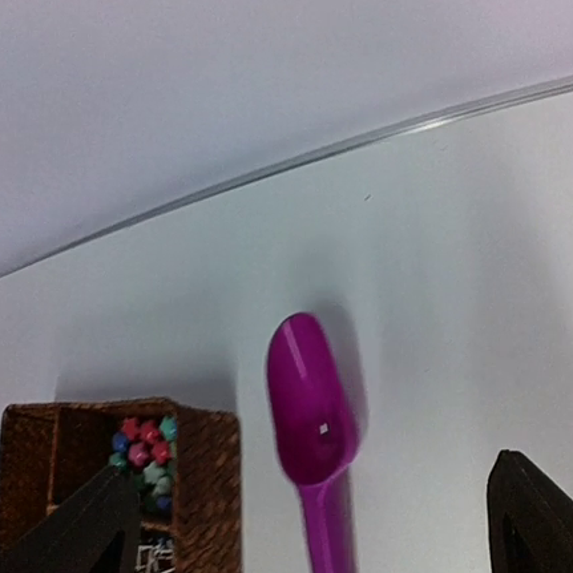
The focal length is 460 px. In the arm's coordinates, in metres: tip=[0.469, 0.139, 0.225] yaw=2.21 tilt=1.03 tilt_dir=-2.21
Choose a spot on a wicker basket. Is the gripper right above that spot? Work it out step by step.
Wicker basket: pixel (59, 465)
Spot straight below the gripper: (448, 483)
Gap right in the picture ~ -0.313 m
Gap up in the picture ~ 0.007 m
Picture right, in the arm's axes = (cos(yaw), sin(yaw)) = (cos(2.21), sin(2.21)) = (-0.597, 0.803)
Picture up, in the arm's axes = (-sin(yaw), cos(yaw)) = (-0.803, -0.597)
Move = gap right * picture right + gap up * picture up = -0.313 * (-0.597, 0.803) + 0.007 * (-0.803, -0.597) = (0.181, -0.256) m
Goal = tip + move = (0.469, 0.139) + (0.181, -0.256) = (0.650, -0.117) m
Distance to move = sqrt(0.181**2 + (-0.256)**2) = 0.314 m
Lined up (within 0.02 m)? 0.314 >= 0.02, so no
